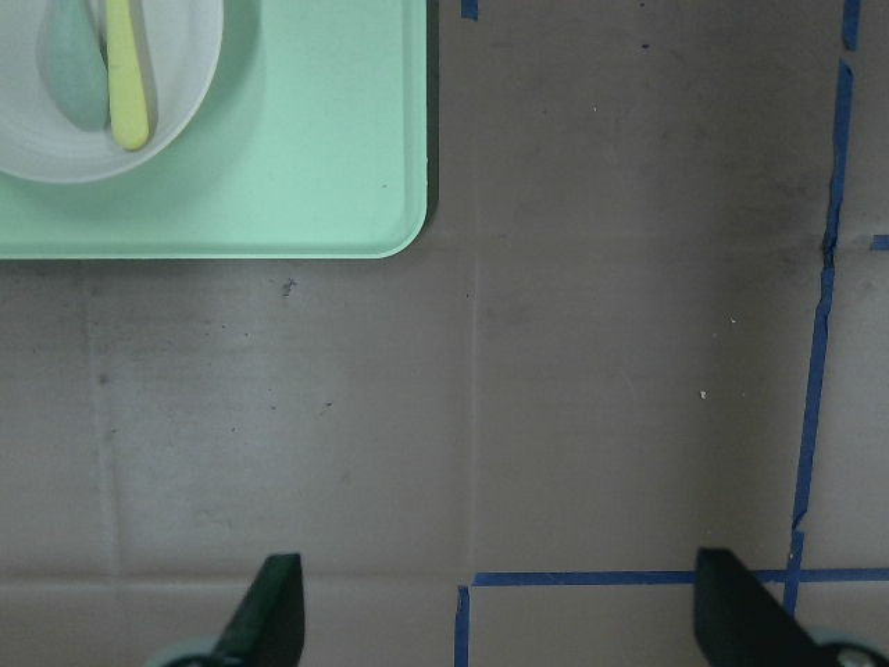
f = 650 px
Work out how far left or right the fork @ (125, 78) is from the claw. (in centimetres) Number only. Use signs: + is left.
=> +20.4
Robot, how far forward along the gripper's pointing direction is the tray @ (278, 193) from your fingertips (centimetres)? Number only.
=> 26.3
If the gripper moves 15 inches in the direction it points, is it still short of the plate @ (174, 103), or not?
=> no
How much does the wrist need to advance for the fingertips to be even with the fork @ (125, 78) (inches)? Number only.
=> 9.6
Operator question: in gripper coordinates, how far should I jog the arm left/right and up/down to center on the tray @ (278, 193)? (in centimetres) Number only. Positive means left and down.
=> (+12.0, -11.8)
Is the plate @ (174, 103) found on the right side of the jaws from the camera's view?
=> no
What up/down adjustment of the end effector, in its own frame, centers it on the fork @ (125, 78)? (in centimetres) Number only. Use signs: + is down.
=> -18.4
